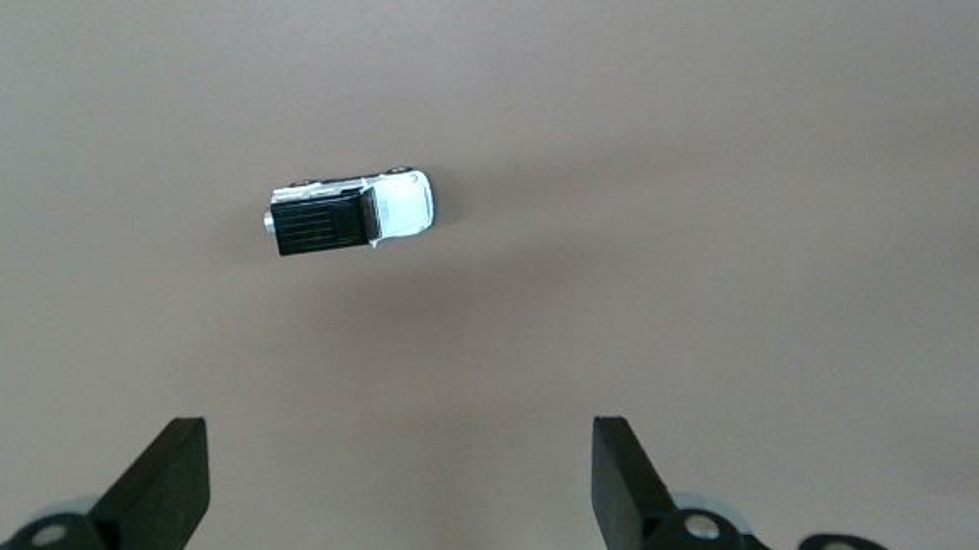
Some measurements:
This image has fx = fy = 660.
length estimate for the white jeep toy: 13.3 cm.
width (the white jeep toy): 5.4 cm.
